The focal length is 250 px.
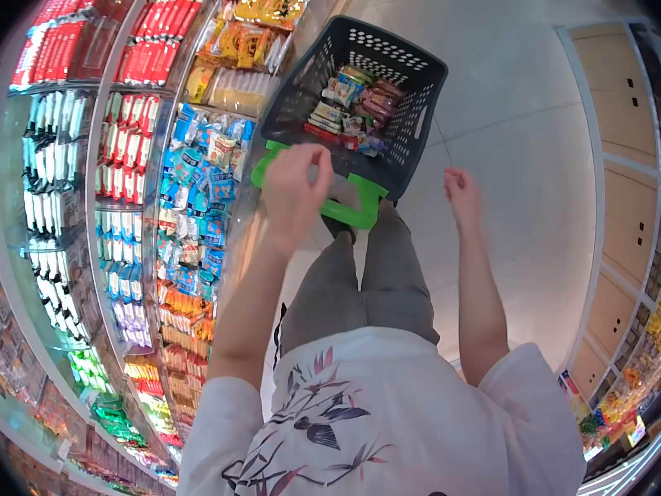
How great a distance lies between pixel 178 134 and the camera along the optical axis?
1.917ft

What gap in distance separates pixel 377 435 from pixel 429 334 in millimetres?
322

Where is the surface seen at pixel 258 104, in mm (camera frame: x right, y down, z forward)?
(-212, -418, 635)

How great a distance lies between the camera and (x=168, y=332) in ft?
3.273

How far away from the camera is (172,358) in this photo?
100.5 cm

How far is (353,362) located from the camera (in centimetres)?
30.1

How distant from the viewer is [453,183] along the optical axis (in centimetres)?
42.7

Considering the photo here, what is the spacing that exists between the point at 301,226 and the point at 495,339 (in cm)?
33.5

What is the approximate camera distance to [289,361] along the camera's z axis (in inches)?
15.54

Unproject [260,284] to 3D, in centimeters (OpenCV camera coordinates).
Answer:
(-9.3, 4.8, 32.7)

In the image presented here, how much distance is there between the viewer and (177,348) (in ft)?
3.264

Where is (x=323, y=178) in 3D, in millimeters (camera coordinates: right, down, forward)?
(-9, -87, 310)

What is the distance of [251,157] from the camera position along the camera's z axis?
672 mm

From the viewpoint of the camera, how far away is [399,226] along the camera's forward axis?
29.64 inches
